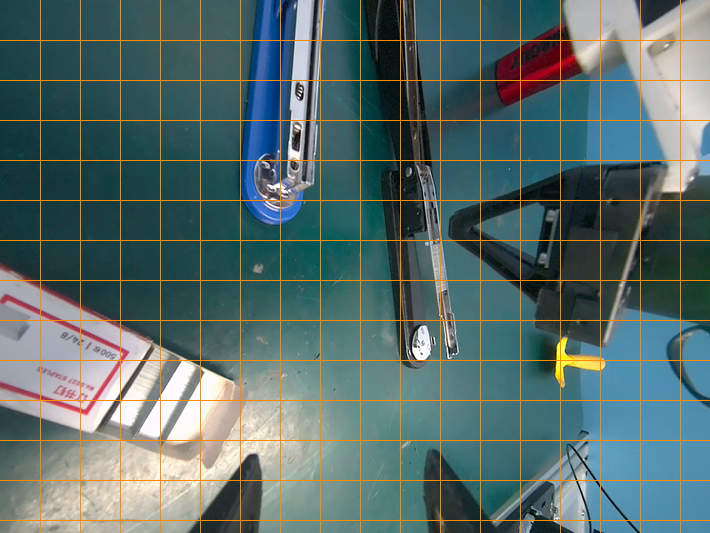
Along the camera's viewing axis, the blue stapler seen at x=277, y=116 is 0.167 metres out.
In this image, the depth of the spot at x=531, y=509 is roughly 0.390 metres.
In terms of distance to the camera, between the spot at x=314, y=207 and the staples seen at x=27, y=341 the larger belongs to the spot at x=314, y=207.
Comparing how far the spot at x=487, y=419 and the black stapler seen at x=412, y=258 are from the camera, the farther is the spot at x=487, y=419.
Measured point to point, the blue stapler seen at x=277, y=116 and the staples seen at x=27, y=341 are 0.143 metres apart.
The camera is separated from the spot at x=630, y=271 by 0.124 metres.
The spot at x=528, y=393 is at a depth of 0.414 metres.
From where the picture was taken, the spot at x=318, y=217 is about 0.198 metres away.
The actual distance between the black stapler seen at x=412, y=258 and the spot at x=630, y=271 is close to 0.137 metres.
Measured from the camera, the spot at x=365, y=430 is 0.219 metres away.
